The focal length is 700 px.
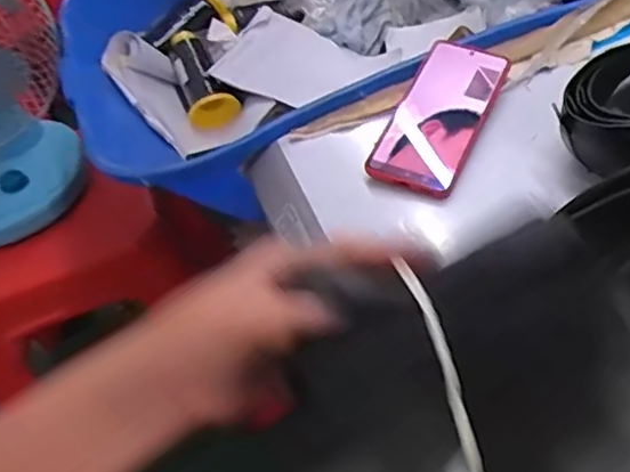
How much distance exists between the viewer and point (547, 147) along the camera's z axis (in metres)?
0.602

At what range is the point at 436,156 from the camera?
60.7 centimetres

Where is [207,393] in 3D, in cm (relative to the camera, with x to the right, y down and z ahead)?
(-4.6, 7.2, 35.4)

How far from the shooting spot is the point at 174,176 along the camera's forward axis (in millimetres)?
698

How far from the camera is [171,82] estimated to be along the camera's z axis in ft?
3.118

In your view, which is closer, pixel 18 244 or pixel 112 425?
pixel 112 425

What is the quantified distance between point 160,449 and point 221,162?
348mm

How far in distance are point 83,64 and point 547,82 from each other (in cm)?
53.2

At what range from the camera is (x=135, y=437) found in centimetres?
36.6

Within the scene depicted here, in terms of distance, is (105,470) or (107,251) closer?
(105,470)

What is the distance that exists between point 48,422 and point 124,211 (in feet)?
2.305

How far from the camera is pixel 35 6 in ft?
2.887

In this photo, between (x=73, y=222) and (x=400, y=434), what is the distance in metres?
0.858

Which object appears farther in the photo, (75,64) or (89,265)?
(89,265)

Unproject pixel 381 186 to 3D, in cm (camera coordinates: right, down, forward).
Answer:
(5.9, -4.3, 60.9)

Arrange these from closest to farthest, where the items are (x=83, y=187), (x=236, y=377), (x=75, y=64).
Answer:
(x=236, y=377) → (x=75, y=64) → (x=83, y=187)

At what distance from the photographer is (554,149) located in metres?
0.592

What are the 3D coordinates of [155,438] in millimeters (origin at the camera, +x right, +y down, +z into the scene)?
(-71, 95, 372)

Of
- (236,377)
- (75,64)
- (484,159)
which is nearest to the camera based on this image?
(236,377)

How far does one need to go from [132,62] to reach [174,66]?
48mm

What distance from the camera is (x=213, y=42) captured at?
965mm

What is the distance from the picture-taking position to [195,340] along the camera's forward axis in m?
0.344

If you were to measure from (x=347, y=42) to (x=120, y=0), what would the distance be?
0.964 feet
